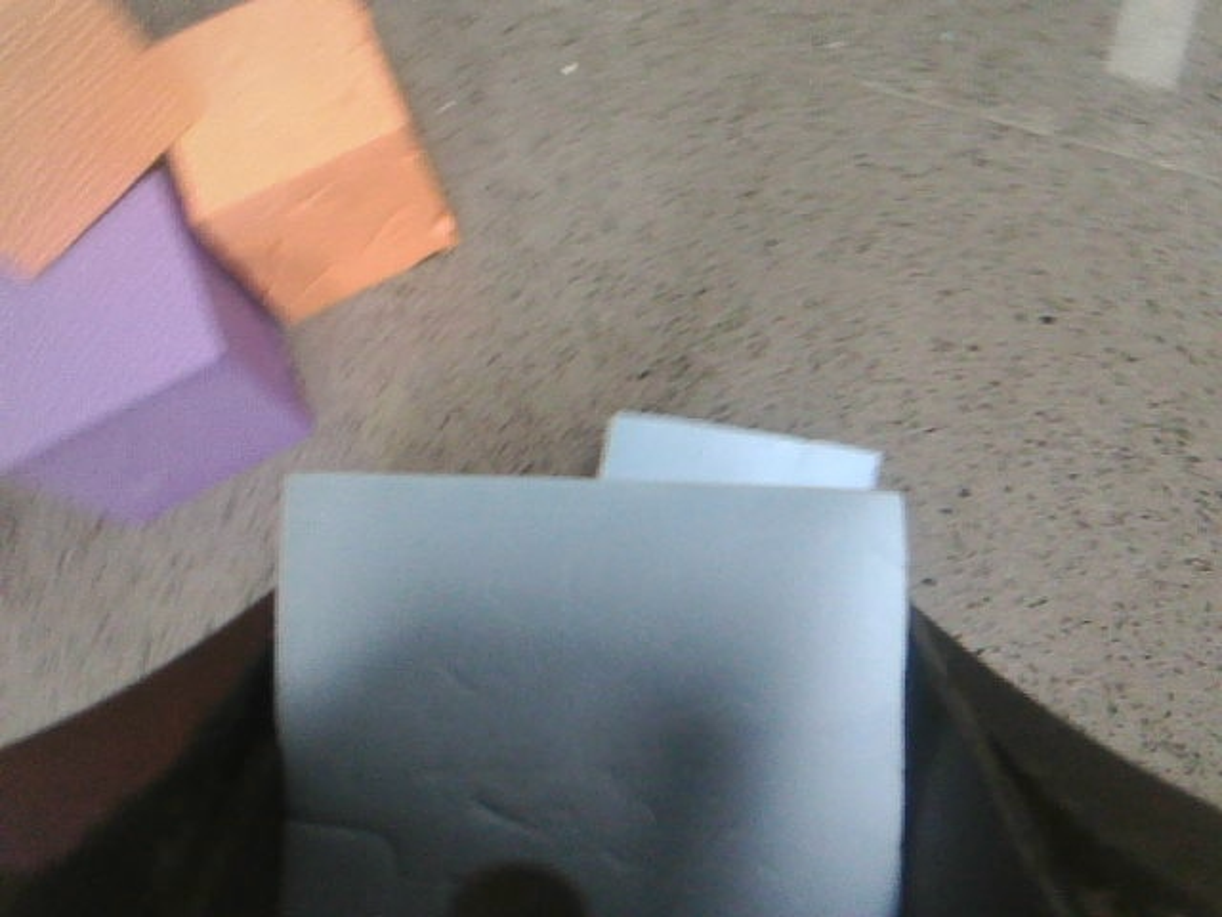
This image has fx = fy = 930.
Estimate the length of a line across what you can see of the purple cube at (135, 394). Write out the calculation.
Actual size ≈ 7.4 cm
Opposite edges: (48, 270), (201, 489)
Size in pixels = √((201 - 48)² + (489 - 270)²) = 267 px
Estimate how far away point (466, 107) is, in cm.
32.5
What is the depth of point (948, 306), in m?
0.282
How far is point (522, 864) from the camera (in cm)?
8.6
